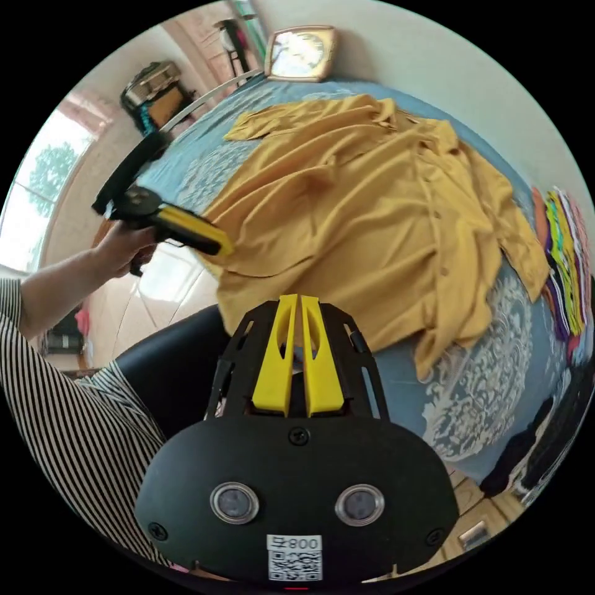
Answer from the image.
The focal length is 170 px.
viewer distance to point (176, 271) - 105.7 centimeters
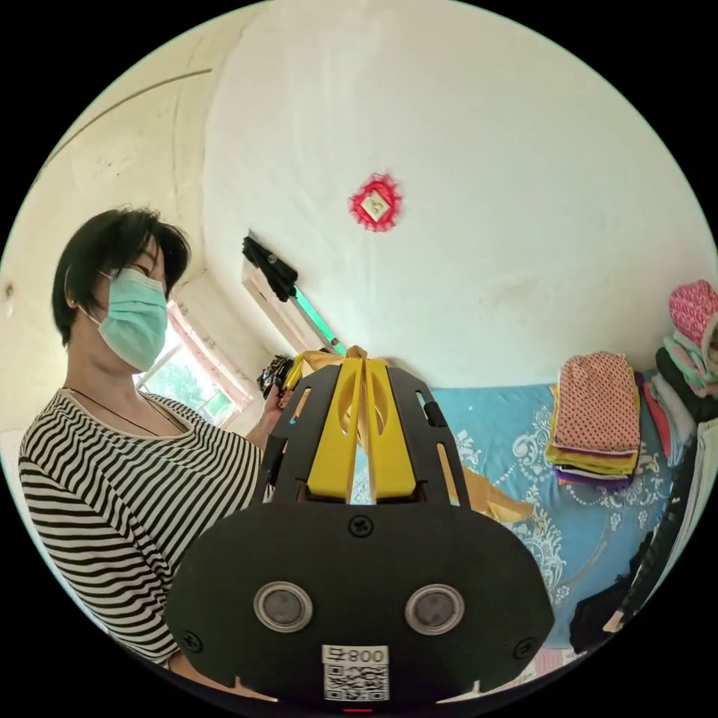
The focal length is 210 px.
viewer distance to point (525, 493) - 57.3 centimeters
